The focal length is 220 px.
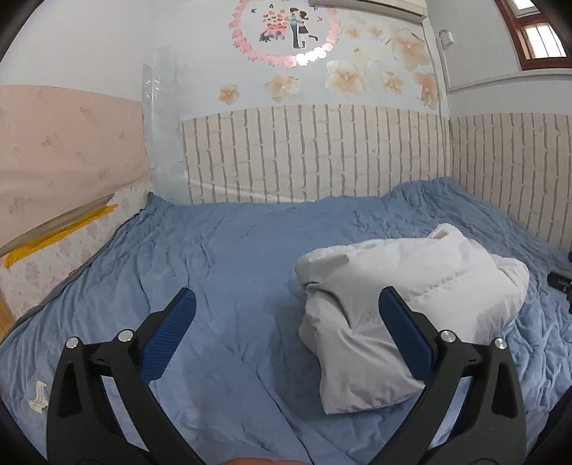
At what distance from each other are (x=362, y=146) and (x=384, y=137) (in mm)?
169

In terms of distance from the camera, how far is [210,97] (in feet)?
3.792

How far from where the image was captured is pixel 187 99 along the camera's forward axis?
1151 millimetres

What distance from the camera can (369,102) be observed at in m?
1.163

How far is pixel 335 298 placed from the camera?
0.338 m

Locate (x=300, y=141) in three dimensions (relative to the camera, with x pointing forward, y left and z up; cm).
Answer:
(126.3, -8.6, 54.7)

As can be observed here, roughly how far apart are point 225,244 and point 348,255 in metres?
0.566

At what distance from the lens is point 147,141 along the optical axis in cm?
115.8

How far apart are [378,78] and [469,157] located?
80.3 cm

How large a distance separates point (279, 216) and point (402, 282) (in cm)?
83.7

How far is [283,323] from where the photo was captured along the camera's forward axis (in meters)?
0.429

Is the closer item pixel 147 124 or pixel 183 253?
pixel 183 253

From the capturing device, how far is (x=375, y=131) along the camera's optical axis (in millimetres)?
1227

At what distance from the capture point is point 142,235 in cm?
93.9

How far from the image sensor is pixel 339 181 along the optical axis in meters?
1.345

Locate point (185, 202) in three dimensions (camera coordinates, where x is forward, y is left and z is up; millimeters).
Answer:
(1387, 683, 199)

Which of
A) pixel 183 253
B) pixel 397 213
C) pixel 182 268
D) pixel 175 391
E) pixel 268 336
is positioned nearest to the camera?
pixel 175 391

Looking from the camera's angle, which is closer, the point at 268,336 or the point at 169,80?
the point at 268,336

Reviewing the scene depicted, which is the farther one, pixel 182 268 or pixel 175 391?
pixel 182 268

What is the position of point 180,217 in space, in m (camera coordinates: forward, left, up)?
(1.148, 0.595, 0.081)

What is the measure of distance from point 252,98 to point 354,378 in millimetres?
1403

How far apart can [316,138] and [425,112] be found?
83.5 centimetres

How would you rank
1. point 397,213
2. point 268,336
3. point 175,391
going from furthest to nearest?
1. point 397,213
2. point 268,336
3. point 175,391
